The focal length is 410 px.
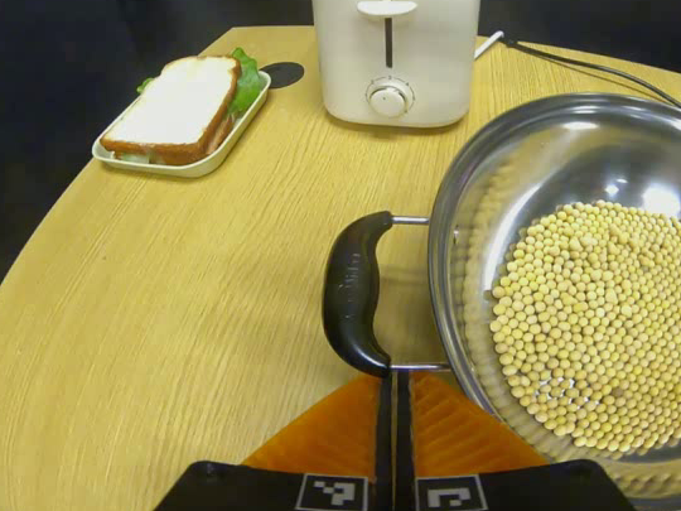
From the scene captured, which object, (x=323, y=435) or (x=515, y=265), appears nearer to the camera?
(x=323, y=435)

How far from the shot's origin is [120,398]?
19.3 cm

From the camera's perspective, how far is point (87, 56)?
0.442 metres

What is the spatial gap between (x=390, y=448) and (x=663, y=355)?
171 mm

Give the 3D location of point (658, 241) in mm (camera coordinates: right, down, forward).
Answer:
(197, -3, 196)

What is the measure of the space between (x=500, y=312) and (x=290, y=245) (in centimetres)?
12.8

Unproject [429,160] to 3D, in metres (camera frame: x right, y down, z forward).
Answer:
(0.063, -0.076, 0.275)

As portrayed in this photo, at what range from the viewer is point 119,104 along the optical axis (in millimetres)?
533

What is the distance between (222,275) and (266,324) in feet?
0.152

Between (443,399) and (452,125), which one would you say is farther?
(452,125)

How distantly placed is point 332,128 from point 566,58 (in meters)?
0.283

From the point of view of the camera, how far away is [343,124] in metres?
0.307

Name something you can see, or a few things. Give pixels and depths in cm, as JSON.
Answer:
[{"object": "wooden table", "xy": [143, 333], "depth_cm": 21.6}, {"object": "black handle", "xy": [355, 290], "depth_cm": 14.6}, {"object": "white toaster", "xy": [395, 25], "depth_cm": 21.1}, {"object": "sandwich tray", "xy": [183, 114], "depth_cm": 27.9}]

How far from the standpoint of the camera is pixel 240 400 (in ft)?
0.626

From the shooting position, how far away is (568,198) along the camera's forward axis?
8.56 inches

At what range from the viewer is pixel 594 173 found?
212 millimetres

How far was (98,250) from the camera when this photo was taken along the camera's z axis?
0.255 metres
